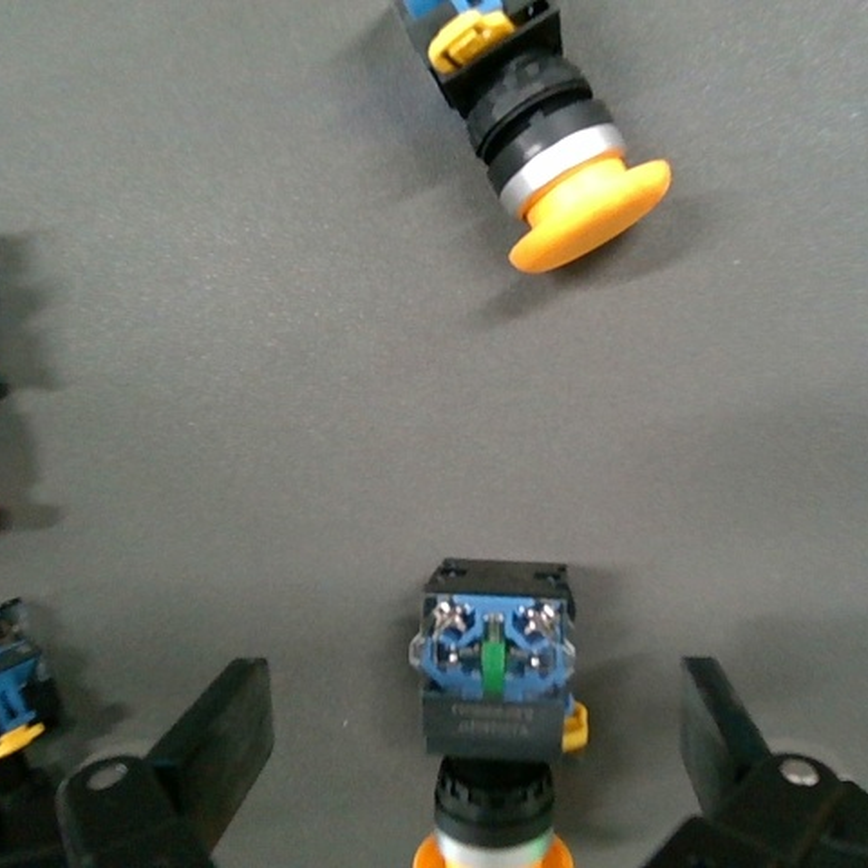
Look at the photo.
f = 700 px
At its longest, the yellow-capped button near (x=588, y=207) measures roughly 3.6 cm.
